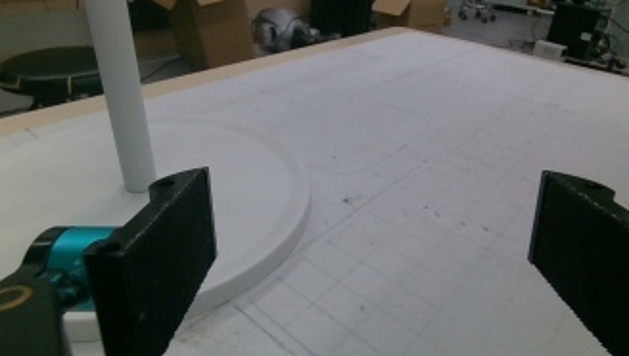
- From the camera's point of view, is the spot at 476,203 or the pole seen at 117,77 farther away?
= spot at 476,203
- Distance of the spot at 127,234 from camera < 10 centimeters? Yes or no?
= Yes.
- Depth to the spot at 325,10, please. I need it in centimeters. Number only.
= 294.7
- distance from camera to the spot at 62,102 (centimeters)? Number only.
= 105.7
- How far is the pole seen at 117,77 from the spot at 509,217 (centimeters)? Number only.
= 24.7
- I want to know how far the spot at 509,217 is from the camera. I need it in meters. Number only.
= 0.267
